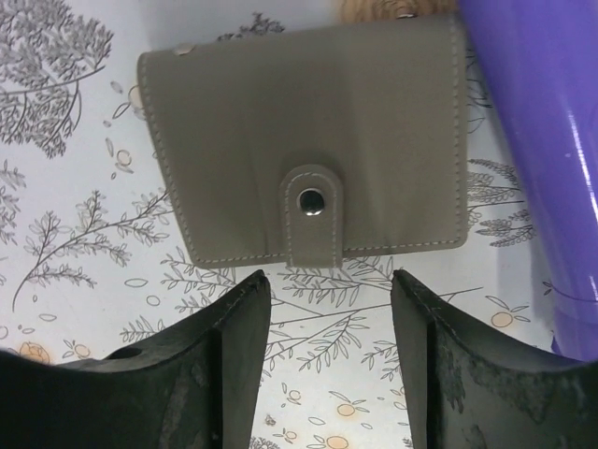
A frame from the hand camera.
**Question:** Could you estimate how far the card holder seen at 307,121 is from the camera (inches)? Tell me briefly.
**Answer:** Along the camera's viewing axis, the card holder seen at 307,121 is 5.2 inches out.

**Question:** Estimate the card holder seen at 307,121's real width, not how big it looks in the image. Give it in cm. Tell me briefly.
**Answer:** The true width of the card holder seen at 307,121 is 10.3 centimeters.

